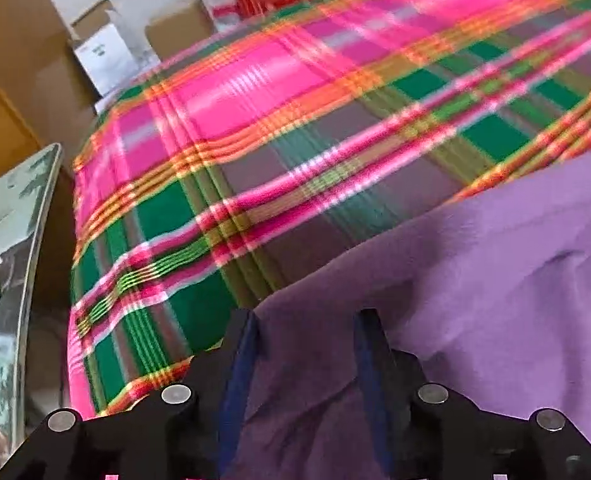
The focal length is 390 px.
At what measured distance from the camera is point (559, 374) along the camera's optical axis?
0.410 ft

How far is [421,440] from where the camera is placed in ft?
0.224

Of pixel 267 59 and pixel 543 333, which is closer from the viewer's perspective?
pixel 543 333

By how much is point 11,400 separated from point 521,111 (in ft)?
1.930

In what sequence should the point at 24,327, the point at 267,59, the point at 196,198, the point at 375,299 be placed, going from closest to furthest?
the point at 375,299 → the point at 196,198 → the point at 267,59 → the point at 24,327

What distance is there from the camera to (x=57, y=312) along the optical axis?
108.6 cm

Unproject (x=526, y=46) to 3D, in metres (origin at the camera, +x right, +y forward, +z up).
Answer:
(0.201, 0.264, 0.166)

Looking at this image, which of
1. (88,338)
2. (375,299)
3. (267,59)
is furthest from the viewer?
(267,59)

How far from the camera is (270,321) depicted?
120 mm

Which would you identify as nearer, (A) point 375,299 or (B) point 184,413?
(B) point 184,413

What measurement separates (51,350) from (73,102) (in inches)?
29.39

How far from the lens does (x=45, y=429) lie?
0.062 m

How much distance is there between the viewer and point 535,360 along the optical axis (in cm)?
13.1

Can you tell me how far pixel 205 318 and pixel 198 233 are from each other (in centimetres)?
5.5

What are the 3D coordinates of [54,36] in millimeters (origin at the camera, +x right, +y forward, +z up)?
(-724, 878, 588)

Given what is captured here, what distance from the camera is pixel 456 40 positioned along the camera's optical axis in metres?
0.288

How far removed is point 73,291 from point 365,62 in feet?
0.933

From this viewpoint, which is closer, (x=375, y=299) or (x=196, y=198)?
(x=375, y=299)

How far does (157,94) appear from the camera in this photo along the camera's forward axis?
0.347 meters

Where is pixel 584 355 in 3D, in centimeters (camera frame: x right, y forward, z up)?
(11.9, 12.5, -5.0)

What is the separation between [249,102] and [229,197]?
3.97 inches

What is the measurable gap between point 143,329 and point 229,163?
124 mm

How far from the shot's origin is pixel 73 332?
21.8 centimetres
